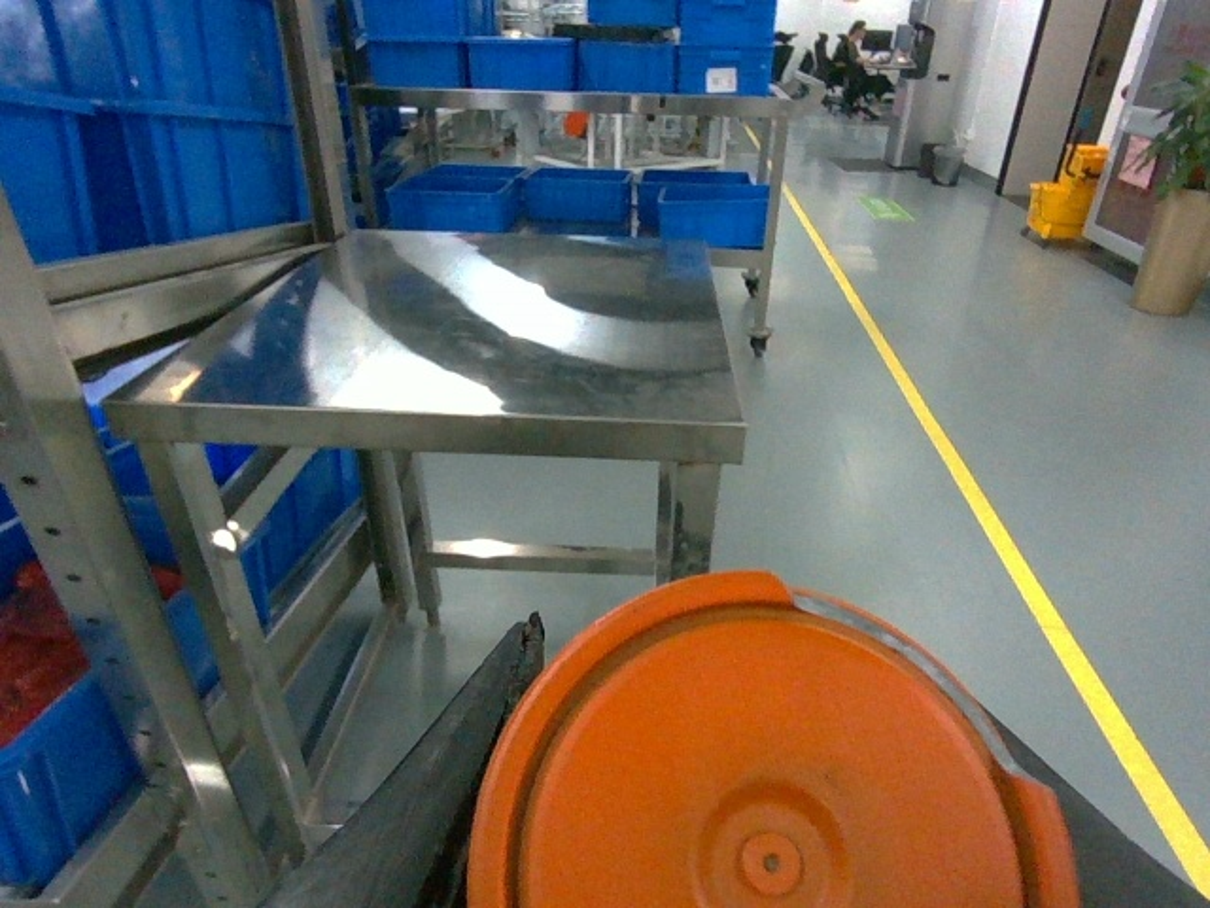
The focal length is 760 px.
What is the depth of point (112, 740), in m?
0.771
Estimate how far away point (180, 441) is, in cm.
64.8
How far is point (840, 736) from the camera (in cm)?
7.2
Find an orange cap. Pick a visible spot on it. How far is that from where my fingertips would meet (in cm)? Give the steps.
Where the fingertips would meet: at (686, 643), depth ≈ 10.1 cm
Orange cap: at (757, 757), depth ≈ 6.3 cm
Forward = object depth − fingertip depth = 6.3 − 10.1 = -3.8 cm
Right of the fingertips ≈ 0.2 cm
Down from the fingertips ≈ 0.1 cm
Total distance = √(forward² + right² + down²) = √((-3.8)² + 0.2² + 0.1²) = 3.8 cm
